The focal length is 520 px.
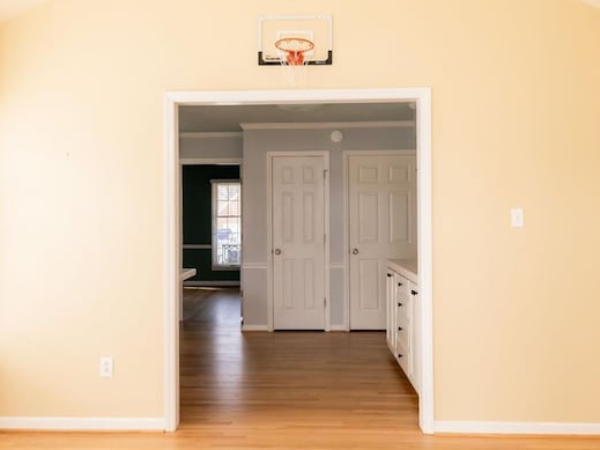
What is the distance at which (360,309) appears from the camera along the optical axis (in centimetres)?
599

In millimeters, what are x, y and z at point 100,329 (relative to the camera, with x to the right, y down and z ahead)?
(-1202, 625, 3098)

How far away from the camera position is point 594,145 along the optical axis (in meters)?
3.01

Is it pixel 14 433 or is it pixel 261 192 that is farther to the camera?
pixel 261 192

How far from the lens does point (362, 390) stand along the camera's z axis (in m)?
3.85

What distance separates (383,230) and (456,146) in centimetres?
300

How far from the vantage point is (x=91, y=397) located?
310cm

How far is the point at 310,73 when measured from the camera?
10.1 ft

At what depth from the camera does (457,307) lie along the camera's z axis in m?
3.05

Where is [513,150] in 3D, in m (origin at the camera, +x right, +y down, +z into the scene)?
(1.25, -0.43, 3.02)

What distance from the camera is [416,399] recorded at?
11.9 ft

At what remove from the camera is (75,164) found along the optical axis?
310cm

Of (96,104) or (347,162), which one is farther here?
(347,162)

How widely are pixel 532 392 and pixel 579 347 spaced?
0.38 metres

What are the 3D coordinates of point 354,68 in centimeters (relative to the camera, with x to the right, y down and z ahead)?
(32, -92, 306)

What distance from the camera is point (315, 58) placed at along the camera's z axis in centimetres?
307

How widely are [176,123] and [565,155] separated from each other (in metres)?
2.30

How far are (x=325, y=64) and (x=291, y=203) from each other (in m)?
3.08

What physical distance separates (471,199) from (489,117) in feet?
1.61

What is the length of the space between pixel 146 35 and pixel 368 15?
1329 millimetres

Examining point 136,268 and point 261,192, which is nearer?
point 136,268
